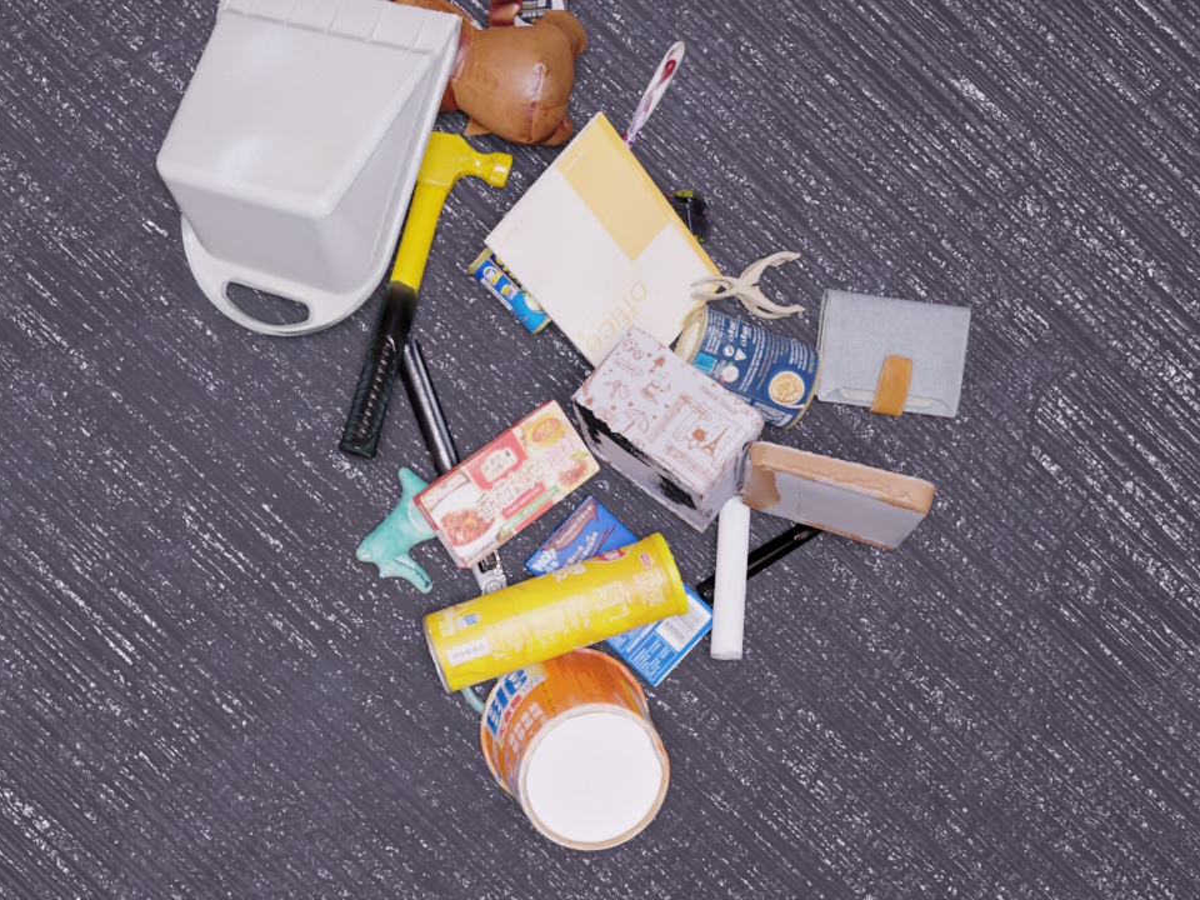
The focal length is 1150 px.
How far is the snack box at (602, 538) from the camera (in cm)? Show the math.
Edges: (555, 529), (688, 653)
Actual size across the view ≈ 16.0 cm
Size in pixels = sqrt((688 - 555)^2 + (653 - 529)^2) = 182 px
Depth = focal length * actual size / size in pixels = 1150 * 16.0 / 182 = 101.1 cm
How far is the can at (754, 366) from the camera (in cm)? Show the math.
Edges: (685, 324), (812, 396)
Actual size across the view ≈ 12.7 cm
Size in pixels = sqrt((812 - 685)^2 + (396 - 324)^2) = 146 px
Depth = focal length * actual size / size in pixels = 1150 * 12.7 / 146 = 100.0 cm
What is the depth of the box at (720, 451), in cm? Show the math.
Edges: (583, 382), (896, 547)
Actual size across the view ≈ 28.1 cm
Size in pixels = sqrt((896 - 583)^2 + (547 - 382)^2) = 354 px
Depth = focal length * actual size / size in pixels = 1150 * 28.1 / 354 = 91.3 cm
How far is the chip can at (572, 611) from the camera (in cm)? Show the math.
Edges: (432, 656), (678, 569)
Actual size across the view ≈ 21.8 cm
Size in pixels = sqrt((678 - 432)^2 + (656 - 569)^2) = 261 px
Depth = focal length * actual size / size in pixels = 1150 * 21.8 / 261 = 96.1 cm
